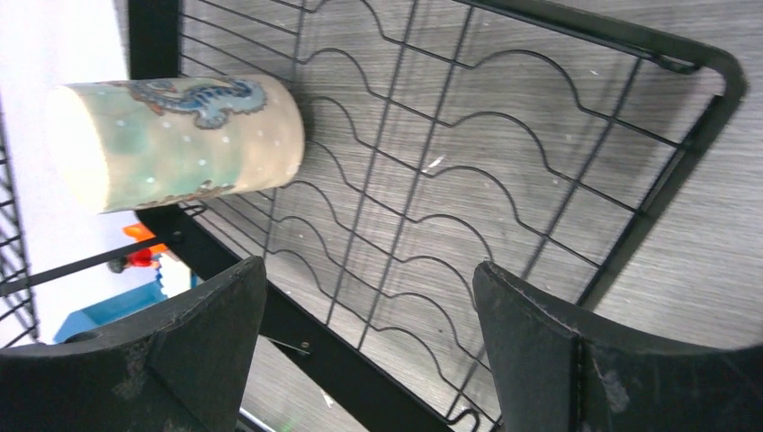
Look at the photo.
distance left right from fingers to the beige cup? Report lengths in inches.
left 4.8
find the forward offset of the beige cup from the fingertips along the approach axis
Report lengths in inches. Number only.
3.8
